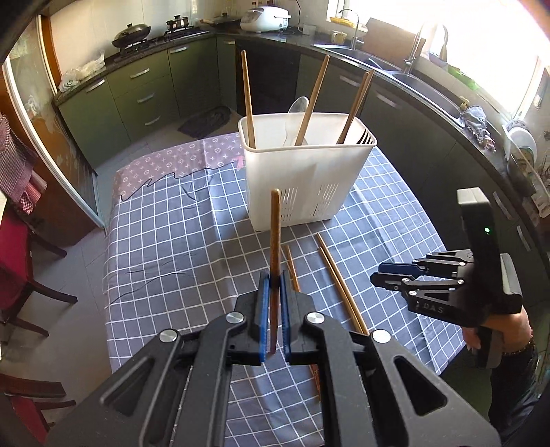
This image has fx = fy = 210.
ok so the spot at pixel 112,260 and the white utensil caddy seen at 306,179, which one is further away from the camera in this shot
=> The spot at pixel 112,260.
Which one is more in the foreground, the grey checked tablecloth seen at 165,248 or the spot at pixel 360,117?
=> The grey checked tablecloth seen at 165,248.
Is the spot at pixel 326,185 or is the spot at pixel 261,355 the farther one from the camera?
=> The spot at pixel 326,185.
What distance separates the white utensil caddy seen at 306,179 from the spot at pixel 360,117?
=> 0.787 metres.
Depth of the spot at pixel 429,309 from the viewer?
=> 0.137 metres.
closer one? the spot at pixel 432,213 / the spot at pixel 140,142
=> The spot at pixel 432,213.
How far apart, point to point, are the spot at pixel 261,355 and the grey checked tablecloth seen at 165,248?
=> 0.276 metres.
